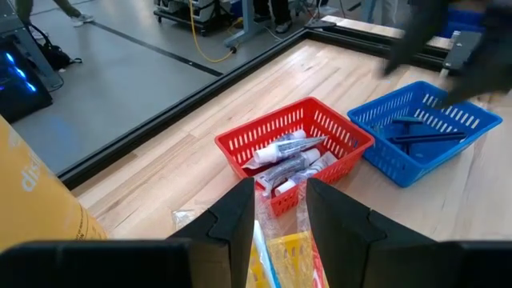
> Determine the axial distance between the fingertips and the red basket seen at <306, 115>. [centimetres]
25.5 cm
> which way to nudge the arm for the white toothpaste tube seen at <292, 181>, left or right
right
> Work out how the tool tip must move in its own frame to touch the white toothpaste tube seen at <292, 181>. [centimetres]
right: 2.7 cm, down: 7.9 cm, forward: 16.1 cm
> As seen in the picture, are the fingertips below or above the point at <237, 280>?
above
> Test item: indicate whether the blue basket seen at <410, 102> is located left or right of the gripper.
right
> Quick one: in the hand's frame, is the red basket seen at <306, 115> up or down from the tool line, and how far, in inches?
down: 1.1 in
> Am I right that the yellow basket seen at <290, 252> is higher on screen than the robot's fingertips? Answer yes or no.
no
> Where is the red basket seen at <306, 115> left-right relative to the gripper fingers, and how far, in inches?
right: 2.2 in
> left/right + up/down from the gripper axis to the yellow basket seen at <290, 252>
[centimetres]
right: 1.5 cm, down: 9.1 cm
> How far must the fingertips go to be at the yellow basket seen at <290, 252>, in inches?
4.4 in
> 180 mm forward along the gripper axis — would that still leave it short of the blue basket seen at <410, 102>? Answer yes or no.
yes
